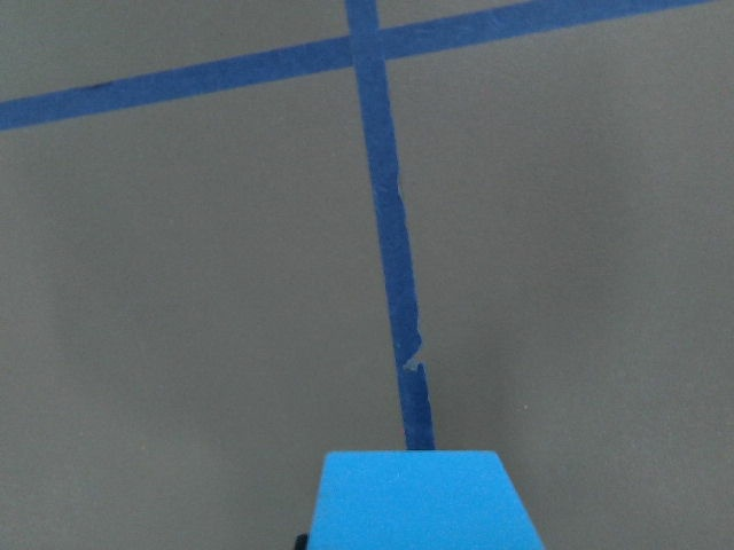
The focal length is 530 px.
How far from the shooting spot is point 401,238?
0.581 ft

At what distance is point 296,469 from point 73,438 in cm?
8.5

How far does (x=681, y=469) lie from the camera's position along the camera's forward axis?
0.173 metres

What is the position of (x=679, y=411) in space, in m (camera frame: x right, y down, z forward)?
(0.102, 0.045, 0.172)

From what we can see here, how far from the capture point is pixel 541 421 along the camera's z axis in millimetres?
177

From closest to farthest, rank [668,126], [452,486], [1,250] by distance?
[452,486]
[668,126]
[1,250]

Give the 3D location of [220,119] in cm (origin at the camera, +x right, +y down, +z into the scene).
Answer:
(-5.0, -5.2, 18.1)

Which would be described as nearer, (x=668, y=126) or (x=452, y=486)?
(x=452, y=486)

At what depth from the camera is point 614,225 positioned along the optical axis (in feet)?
0.555

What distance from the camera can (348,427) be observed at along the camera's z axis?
0.185 metres

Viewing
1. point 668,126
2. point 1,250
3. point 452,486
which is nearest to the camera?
point 452,486

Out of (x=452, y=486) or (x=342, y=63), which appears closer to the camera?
(x=452, y=486)

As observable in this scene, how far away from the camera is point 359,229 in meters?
0.178

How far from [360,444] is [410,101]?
118mm

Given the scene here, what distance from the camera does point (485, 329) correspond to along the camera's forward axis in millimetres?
176

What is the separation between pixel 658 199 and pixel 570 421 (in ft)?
0.252

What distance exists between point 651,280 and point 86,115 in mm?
199

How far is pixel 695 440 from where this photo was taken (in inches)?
6.76

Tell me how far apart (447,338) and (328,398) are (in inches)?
1.83

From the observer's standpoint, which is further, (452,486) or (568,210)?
(568,210)

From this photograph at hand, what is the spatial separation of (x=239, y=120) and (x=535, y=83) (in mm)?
98

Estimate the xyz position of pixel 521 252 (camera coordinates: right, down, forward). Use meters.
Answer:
(0.050, -0.007, 0.173)

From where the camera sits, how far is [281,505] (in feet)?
0.624
